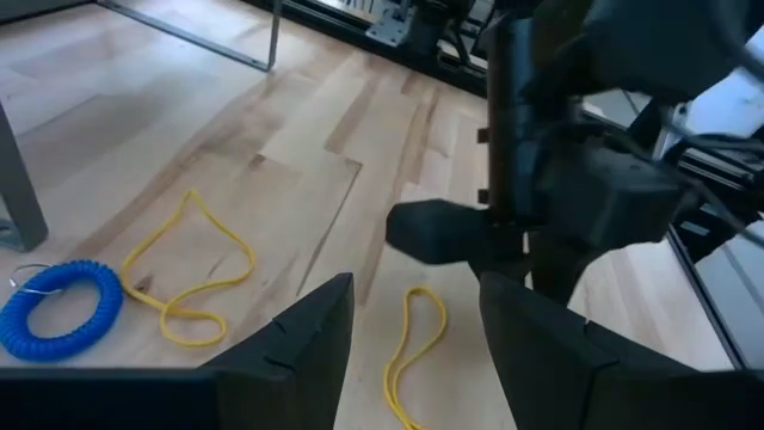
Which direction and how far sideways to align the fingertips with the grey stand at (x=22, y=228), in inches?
8.1 inches to the left
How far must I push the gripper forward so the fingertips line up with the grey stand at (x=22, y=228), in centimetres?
approx. 9.4 centimetres
